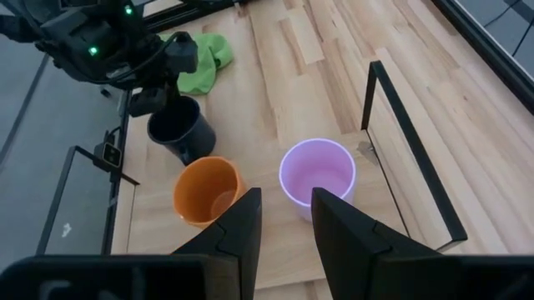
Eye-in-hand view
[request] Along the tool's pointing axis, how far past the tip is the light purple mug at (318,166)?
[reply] 24.2 cm
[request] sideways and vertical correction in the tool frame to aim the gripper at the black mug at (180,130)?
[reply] left 17.0 cm and down 8.4 cm
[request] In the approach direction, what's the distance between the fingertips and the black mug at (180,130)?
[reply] 39.5 cm
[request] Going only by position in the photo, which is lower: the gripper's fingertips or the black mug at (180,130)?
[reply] the gripper's fingertips
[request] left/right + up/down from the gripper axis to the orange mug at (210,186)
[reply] left 8.8 cm and down 12.4 cm
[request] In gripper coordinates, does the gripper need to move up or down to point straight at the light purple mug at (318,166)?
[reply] down
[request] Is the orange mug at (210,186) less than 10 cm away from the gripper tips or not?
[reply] no
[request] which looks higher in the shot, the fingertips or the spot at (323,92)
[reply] the spot at (323,92)
